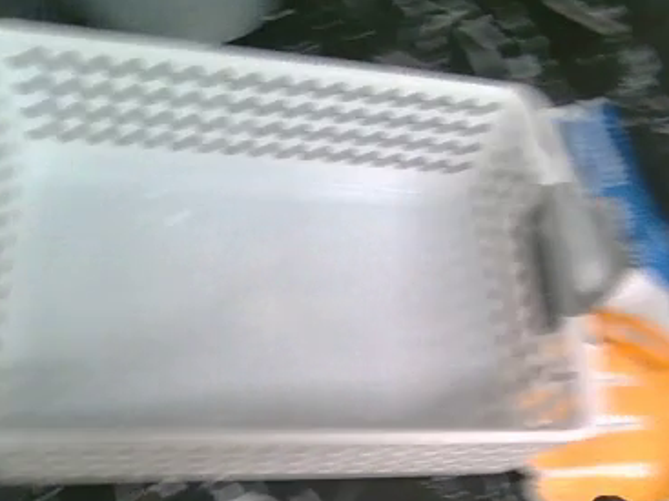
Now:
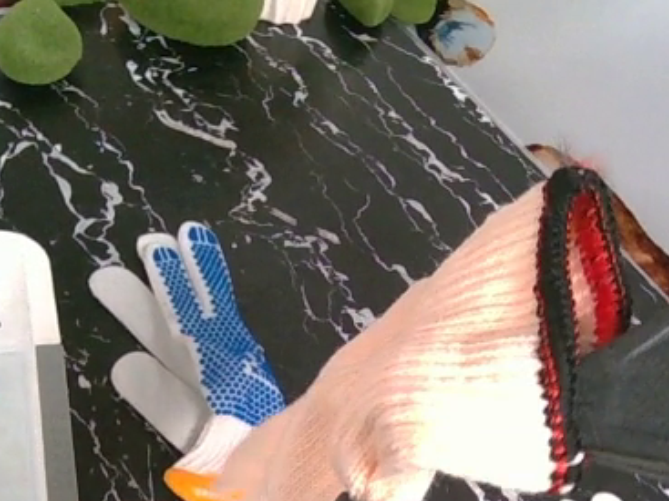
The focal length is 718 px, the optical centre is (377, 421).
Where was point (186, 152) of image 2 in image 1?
[568, 35]
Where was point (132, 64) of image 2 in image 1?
out of view
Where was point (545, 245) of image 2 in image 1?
moved
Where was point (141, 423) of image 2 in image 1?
hidden
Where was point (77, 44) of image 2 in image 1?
out of view
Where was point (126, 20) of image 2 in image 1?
out of view
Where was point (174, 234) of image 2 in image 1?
[570, 108]
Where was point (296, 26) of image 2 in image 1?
out of view
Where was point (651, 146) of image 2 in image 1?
out of view
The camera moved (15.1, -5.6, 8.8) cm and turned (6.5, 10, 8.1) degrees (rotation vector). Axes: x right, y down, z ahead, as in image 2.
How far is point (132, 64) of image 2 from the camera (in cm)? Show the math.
Same point in image 1: out of view, so can't triangulate
Estimated depth ≈ 53.4 cm
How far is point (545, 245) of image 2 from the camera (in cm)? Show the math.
Same point in image 1: it moved, so can't triangulate
Estimated depth ≈ 12.5 cm
